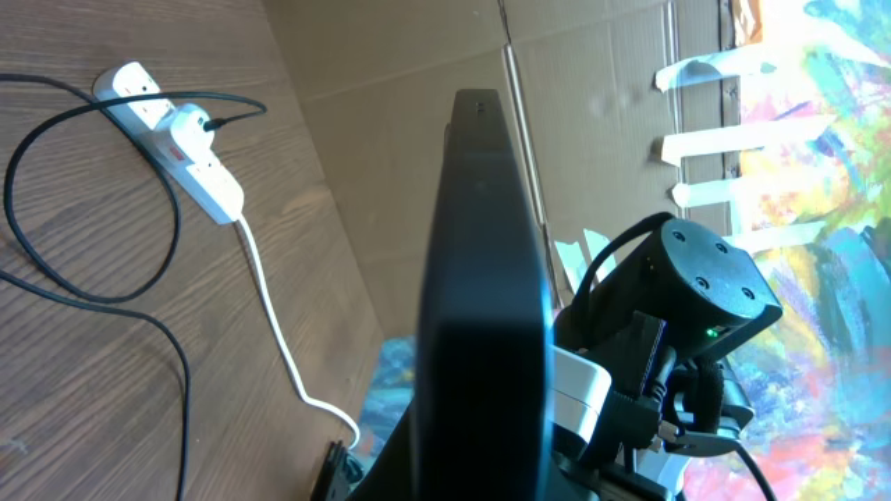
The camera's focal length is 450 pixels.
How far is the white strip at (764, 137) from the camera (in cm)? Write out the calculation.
True span ~ 32.4 cm
Edge pixels: (662, 152), (825, 129)
Apparent span = sqrt((825 - 662)**2 + (152 - 129)**2) = 165 px
Distance = focal length * true span / apparent span = 450 * 32.4 / 165 = 88.4 cm
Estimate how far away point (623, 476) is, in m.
0.183
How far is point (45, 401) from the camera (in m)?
0.338
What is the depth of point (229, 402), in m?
0.534
